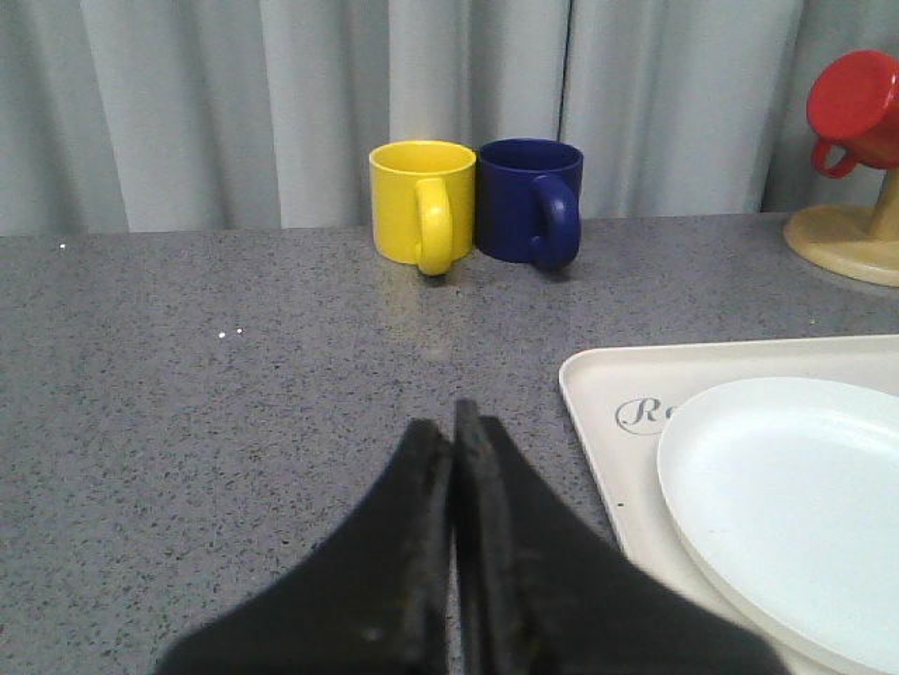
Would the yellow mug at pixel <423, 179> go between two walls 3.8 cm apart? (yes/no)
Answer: no
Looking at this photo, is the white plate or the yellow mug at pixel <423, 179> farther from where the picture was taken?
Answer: yellow mug
